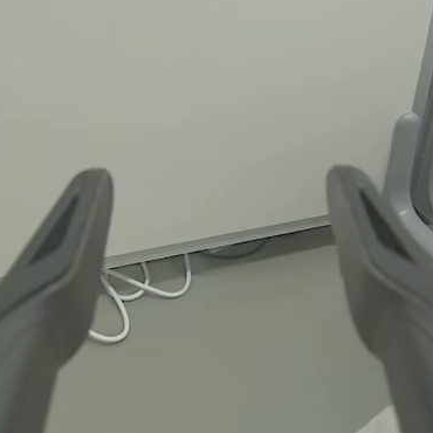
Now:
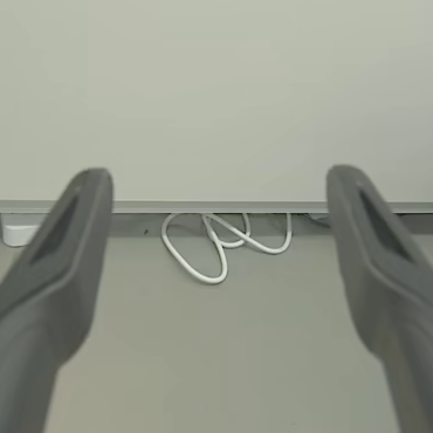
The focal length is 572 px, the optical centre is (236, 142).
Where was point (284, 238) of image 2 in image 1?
[184, 279]
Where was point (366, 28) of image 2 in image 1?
[220, 64]
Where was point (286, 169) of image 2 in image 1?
[179, 208]
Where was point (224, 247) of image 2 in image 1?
[123, 301]
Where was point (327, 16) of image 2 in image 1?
[178, 59]
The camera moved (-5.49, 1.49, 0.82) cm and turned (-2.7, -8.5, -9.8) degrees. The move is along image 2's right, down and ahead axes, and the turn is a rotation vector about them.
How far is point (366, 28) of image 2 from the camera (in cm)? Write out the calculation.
In image 1: (220, 64)
Lens distortion: small
Corrected for the turn = (220, 64) rotated by (2.7, 8.5, 9.8) degrees = (321, 41)
Shift in x = 321 - 366 = -45 px
Pixels from centre = 321 - 236 = 85 px
Depth = (focal length * move right - pixels from centre * move ahead) / shift = (572 * (-5.49) - 85 * 0.82) / (-45) = (-3140.28 - 69.7) / (-45) = -3209.98 / (-45) = 71.3 cm
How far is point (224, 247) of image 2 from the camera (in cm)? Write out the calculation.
In image 1: (123, 301)
Lens distortion: small
Corrected for the turn = (123, 301) rotated by (2.7, 8.5, 9.8) degrees = (187, 256)
Shift in x = 187 - 224 = -37 px
Pixels from centre = 187 - 236 = -49 px
Depth = (focal length * move right - pixels from centre * move ahead) / shift = (572 * (-5.49) - (-49) * 0.82) / (-37) = (-3140.28 - (-40.18)) / (-37) = -3100.1 / (-37) = 83.8 cm
